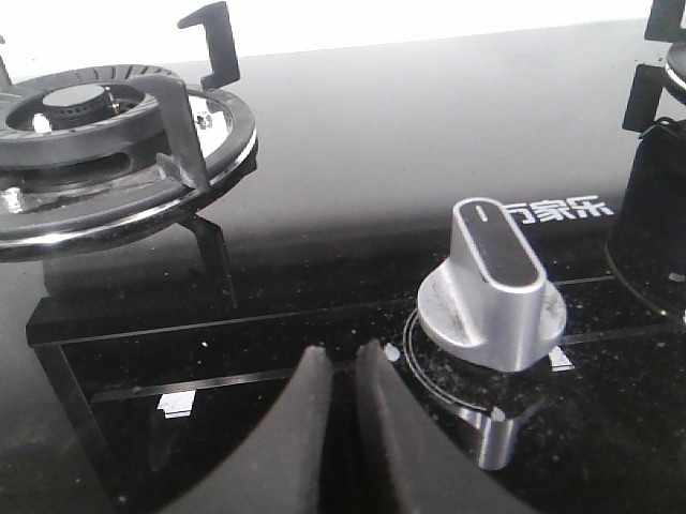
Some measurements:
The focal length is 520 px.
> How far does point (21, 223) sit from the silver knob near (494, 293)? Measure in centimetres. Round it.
About 21 cm.
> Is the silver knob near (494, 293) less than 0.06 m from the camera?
no
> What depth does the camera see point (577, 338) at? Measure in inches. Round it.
Around 7 in.
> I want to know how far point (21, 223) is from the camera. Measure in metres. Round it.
Looks like 0.24 m.
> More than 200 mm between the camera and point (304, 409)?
no
